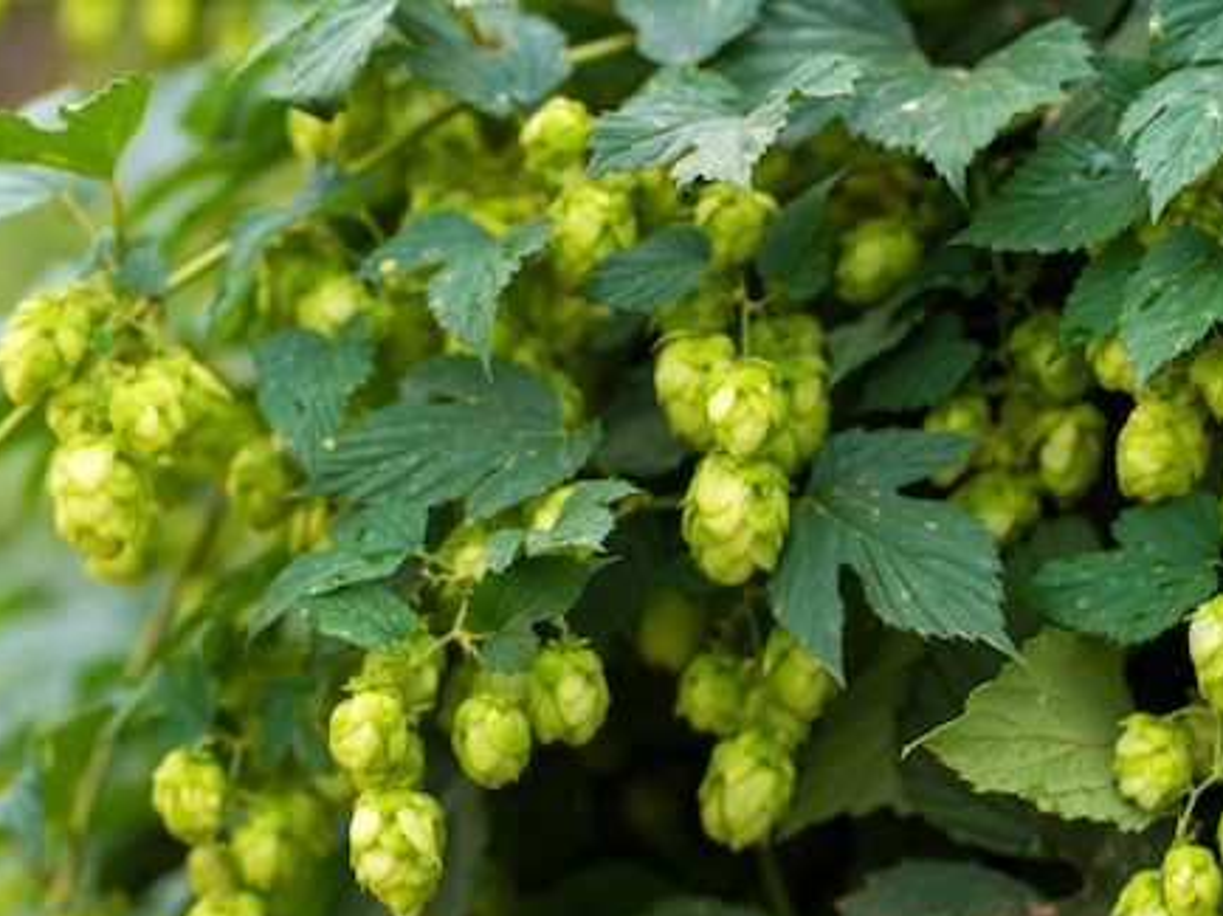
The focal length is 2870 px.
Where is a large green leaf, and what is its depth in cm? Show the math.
Position in the image: (483, 452)
Edges: (322, 463), (593, 424)
Size in pixels = sqrt((593 - 322)**2 + (463 - 424)**2) = 274 px
True size ~ 7.4 cm
Distance from the camera = focal length * true size / size in pixels = 2870 * 7.4 / 274 = 77.5 cm
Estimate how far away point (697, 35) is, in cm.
82.1
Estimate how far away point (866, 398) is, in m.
0.802
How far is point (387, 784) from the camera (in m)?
0.728
